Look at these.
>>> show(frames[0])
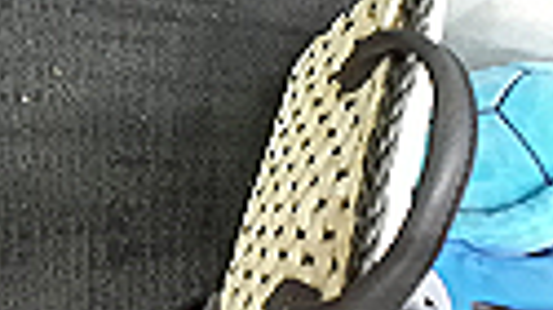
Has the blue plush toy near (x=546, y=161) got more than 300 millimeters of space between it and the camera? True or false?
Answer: false
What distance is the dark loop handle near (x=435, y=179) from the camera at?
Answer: 116 millimeters
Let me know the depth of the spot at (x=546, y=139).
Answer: 200 millimeters
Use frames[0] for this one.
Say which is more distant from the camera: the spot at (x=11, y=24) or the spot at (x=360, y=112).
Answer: the spot at (x=11, y=24)
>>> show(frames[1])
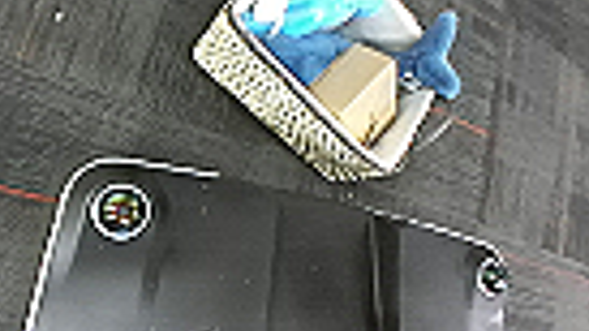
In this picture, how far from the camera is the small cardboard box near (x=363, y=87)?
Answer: 638 millimeters
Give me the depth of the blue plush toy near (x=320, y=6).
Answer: 656 millimeters
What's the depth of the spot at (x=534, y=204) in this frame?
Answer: 1159 millimeters
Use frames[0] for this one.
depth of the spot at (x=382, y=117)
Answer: 179 millimeters
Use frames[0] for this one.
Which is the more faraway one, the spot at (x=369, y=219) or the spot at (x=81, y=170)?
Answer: the spot at (x=81, y=170)
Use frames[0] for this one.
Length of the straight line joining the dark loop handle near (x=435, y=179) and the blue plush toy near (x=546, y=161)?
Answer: 118 millimeters
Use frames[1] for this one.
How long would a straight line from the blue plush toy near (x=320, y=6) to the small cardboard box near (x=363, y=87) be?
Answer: 155 millimeters
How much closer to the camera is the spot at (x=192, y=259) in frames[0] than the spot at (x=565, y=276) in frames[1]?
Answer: 897 millimeters
